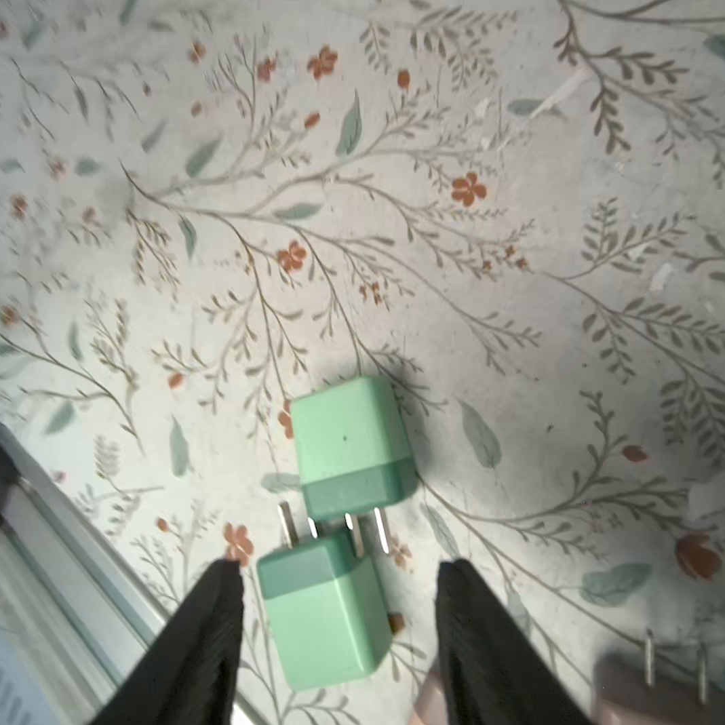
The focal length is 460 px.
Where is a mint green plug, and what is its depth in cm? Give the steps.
Pixel: (325, 608)
Endpoints: (268, 625), (382, 596)
Size in the image = sqrt((382 - 268)^2 + (625 - 596)^2) = 118 px
Real size ≈ 4.6 cm
Distance from the camera = focal length * real size / size in the image = 460 * 4.6 / 118 = 17.9 cm
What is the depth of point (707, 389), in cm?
15.1
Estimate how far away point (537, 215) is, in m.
0.182
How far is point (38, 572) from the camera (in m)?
0.278
